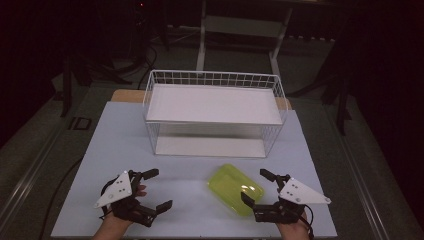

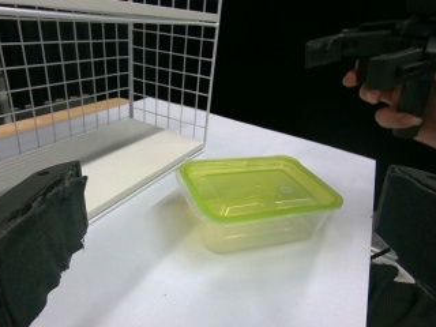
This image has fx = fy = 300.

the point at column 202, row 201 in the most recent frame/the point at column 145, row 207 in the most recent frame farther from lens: the point at column 145, row 207 in the most recent frame
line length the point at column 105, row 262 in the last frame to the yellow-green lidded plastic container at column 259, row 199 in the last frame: 15.2cm
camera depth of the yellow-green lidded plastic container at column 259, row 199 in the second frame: 29.2cm
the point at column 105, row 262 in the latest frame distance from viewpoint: 24.8cm
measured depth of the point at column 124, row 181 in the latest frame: 33.7cm
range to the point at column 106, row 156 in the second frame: 38.5cm
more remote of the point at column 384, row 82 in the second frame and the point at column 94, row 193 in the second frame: the point at column 94, row 193 in the second frame
